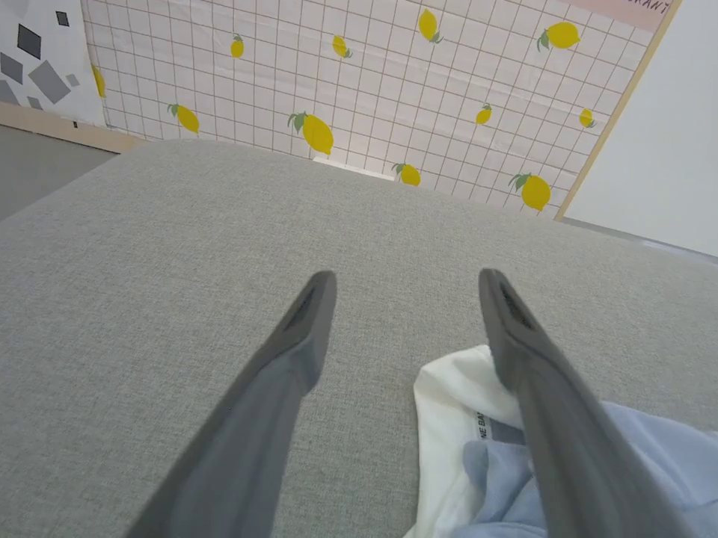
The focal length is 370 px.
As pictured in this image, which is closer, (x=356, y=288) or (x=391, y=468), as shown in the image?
(x=391, y=468)

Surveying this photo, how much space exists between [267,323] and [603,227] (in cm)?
126.7

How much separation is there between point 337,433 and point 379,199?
0.869 feet

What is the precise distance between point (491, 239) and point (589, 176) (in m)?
0.915

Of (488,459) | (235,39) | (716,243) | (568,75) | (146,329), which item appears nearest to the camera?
(488,459)

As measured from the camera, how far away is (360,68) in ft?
2.706

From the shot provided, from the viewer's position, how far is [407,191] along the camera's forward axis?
442 millimetres

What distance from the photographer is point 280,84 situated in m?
0.879

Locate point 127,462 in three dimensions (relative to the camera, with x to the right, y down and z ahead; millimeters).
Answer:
(-108, 91, 179)

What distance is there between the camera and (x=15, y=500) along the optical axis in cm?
16.1

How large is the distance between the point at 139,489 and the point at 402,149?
883 mm

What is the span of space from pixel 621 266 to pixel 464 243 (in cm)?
19.3

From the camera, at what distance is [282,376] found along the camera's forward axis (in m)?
0.078

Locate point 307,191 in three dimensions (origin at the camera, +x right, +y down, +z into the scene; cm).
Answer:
(-5.3, -8.2, 38.8)

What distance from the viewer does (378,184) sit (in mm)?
449

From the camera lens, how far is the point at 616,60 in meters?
0.714

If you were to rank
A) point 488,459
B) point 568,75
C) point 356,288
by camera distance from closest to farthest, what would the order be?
point 488,459 → point 356,288 → point 568,75

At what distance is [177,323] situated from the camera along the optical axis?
0.239m

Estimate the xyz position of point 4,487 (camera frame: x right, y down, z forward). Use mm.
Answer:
(-152, 94, 163)

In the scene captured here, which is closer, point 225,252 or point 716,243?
point 225,252

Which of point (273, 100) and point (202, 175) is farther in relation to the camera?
point (273, 100)

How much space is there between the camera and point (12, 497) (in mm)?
161

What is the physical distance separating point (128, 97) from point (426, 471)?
115.0 cm
